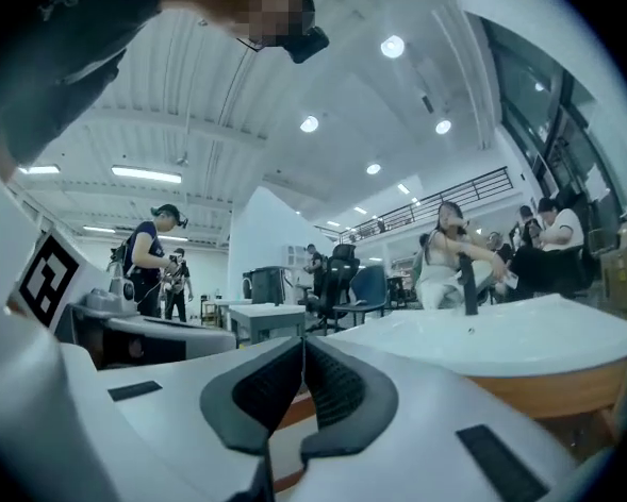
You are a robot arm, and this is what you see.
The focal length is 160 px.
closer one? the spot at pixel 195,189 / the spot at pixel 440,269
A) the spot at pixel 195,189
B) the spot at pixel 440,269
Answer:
B
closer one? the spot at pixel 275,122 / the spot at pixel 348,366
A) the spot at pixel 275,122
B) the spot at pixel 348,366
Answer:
B
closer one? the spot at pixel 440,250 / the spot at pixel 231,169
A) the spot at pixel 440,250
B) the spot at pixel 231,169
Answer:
A
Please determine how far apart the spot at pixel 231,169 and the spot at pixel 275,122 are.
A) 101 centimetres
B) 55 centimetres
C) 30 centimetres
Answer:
A
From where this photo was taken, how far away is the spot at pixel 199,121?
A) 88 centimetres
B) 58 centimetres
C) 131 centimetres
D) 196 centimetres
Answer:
C
